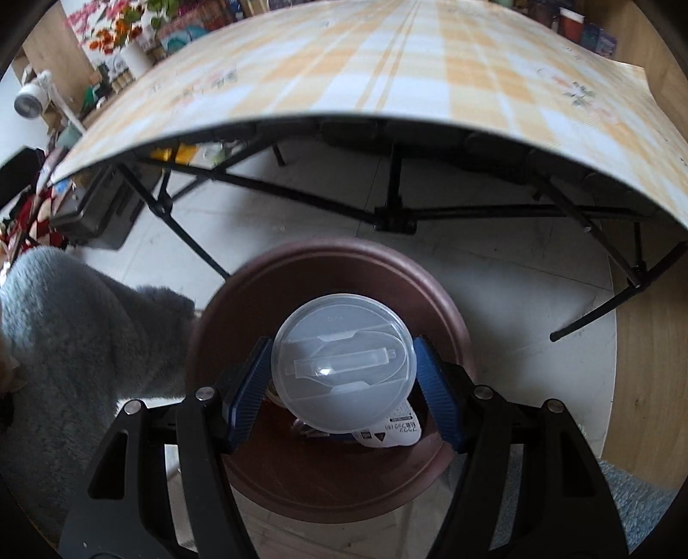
Q1. Does point (297, 477) lie farther from the camera than point (183, 344)? (yes/no)
A1. No.

Q2. Depth reading at point (291, 440)? Report lengths in cm.
A2. 29.3

Q3. how much behind point (222, 385) is point (292, 339)
Report lengths in cm.
A3. 4.8

Q4. Estimate the camera's range to point (407, 222). Report lengths in cm.
A4. 28.4

Q5. From point (297, 477), how far is point (222, 385)? Report lengths in cm.
A5. 21.6

Q6. Along the viewing direction, how far away is point (259, 130)? Report lengths in cm.
A6. 10.6

